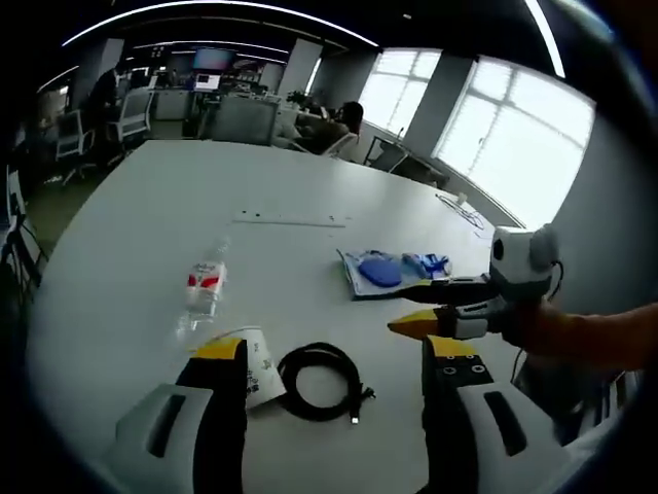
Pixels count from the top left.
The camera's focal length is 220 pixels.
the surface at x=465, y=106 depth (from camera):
2027mm
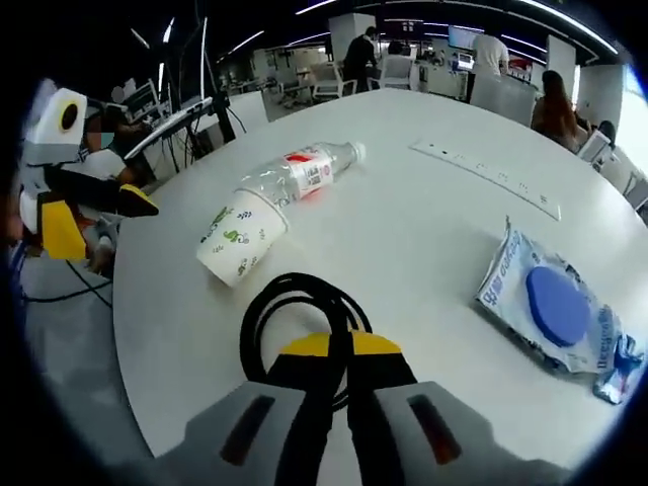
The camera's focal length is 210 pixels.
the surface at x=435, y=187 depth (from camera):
264mm
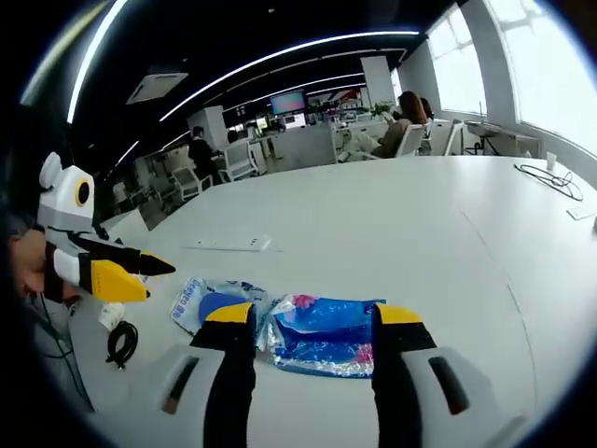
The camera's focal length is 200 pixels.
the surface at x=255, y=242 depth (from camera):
464mm
